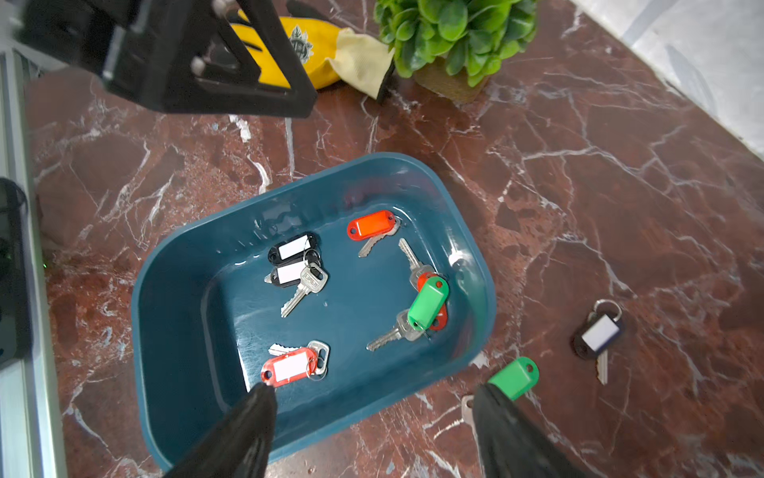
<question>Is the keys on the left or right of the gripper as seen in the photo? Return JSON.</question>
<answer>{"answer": "left"}</answer>
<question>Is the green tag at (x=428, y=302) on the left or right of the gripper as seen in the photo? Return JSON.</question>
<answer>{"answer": "right"}</answer>
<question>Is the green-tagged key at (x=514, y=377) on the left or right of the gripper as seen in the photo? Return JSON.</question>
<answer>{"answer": "right"}</answer>
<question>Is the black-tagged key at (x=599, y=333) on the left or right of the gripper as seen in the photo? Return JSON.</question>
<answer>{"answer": "right"}</answer>
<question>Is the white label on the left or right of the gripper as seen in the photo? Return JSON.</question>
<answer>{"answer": "left"}</answer>
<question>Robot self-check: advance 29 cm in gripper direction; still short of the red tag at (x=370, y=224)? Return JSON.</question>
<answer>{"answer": false}</answer>
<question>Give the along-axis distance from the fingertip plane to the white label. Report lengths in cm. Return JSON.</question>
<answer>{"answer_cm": 9.6}</answer>
